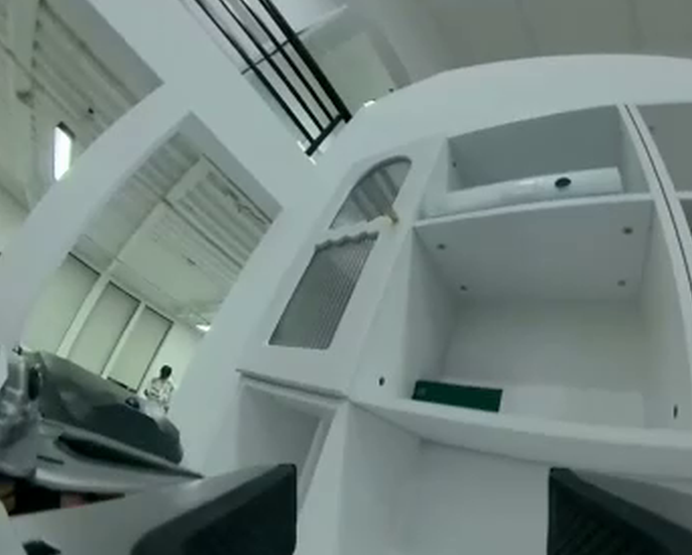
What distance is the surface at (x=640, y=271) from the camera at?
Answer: approximately 14.0 in
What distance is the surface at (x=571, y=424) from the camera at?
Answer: approximately 7.9 in
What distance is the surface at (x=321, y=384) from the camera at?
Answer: approximately 16.1 in
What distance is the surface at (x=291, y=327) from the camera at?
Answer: approximately 21.9 in
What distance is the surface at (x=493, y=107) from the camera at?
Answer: approximately 48.5 in
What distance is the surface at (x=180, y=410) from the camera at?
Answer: approximately 49.3 in
